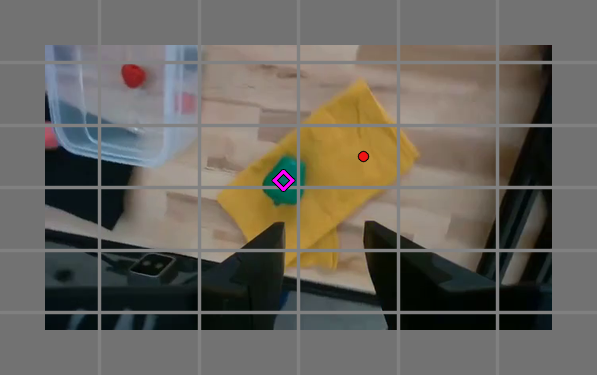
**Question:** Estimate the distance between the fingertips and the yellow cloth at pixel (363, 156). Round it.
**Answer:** 21cm

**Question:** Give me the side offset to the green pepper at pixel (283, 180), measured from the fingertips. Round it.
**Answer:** left 3cm

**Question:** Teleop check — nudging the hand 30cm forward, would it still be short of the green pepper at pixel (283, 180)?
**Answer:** no

